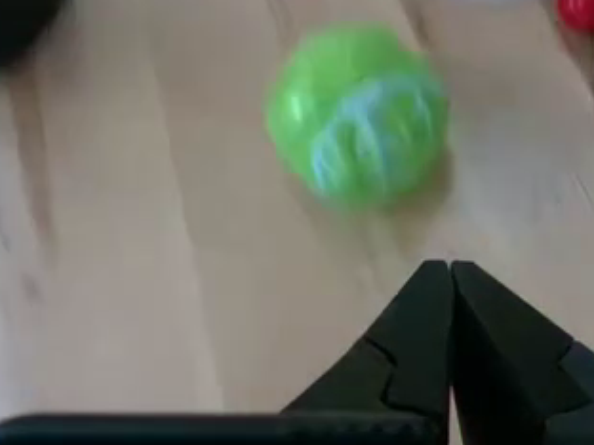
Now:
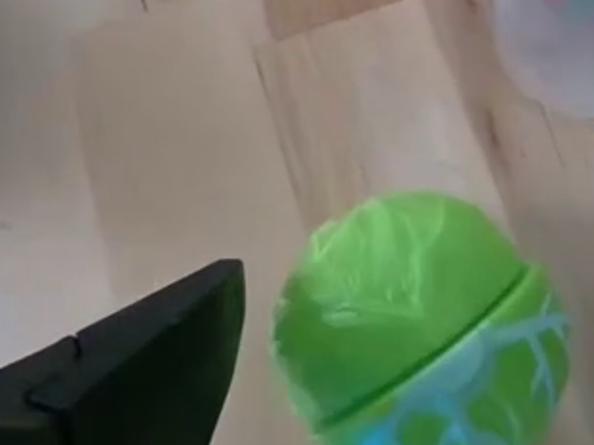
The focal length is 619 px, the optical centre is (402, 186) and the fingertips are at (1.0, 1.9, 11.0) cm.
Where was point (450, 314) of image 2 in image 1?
[363, 69]
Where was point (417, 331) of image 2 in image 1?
[347, 73]
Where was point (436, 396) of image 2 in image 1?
[356, 107]
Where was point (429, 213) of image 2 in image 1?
[358, 34]
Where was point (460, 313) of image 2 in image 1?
[368, 69]
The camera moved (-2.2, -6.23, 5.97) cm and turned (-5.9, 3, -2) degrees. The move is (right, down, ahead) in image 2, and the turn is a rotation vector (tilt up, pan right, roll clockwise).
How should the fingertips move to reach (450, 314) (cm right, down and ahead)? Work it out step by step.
Match in image 1: (363, 69)
Lens distortion: small
Corrected for the turn = (363, 69) rotated by (5.9, -3, 2) degrees = (334, -1)
Disparity in y = -1 − 314 = -315 px
Pixels from centre = -1 − 186 = -187 px
Depth = (focal length × move down − pixels from centre × move ahead) ÷ disparity = (619 × (-6.23) − (-187) × 5.97) ÷ (-315) = (-3856.37 − (-1116.39)) ÷ (-315) = -2739.98 ÷ (-315) = 8.7 cm
Right of the camera = (x − centre x) × depth ÷ focal length = (450 − 402) × 8.7 ÷ 619 = 0.7 cm
Down from the camera = (y − centre y) × depth ÷ focal length = (314 − 186) × 8.7 ÷ 619 = 1.8 cm
From the fingertips = (right, down, depth) − fingertips = (0.7, 1.8, 8.7) − (1.0, 1.9, 11.0) = (-0.3, -0.1, -2.3) cm
Is that point where the fingertips would close? yes
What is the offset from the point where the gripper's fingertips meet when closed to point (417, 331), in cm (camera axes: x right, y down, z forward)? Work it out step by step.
Match in image 1: (347, 73)
Lens distortion: small
Corrected for the turn = (347, 73) rotated by (5.9, -3, 2) degrees = (318, 2)
Disparity in y = 2 − 331 = -329 px
Pixels from centre = 2 − 186 = -184 px
Depth = (focal length × move down − pixels from centre × move ahead) ÷ disparity = (619 × (-6.23) − (-184) × 5.97) ÷ (-329) = (-3856.37 − (-1098.48)) ÷ (-329) = -2757.89 ÷ (-329) = 8.4 cm
Right of the camera = (x − centre x) × depth ÷ focal length = (417 − 402) × 8.4 ÷ 619 = 0.2 cm
Down from the camera = (y − centre y) × depth ÷ focal length = (331 − 186) × 8.4 ÷ 619 = 2.0 cm
From the fingertips = (right, down, depth) − fingertips = (0.2, 2.0, 8.4) − (1.0, 1.9, 11.0) = (-0.8, 0.1, -2.6) cm
Is that point where the fingertips would close? yes
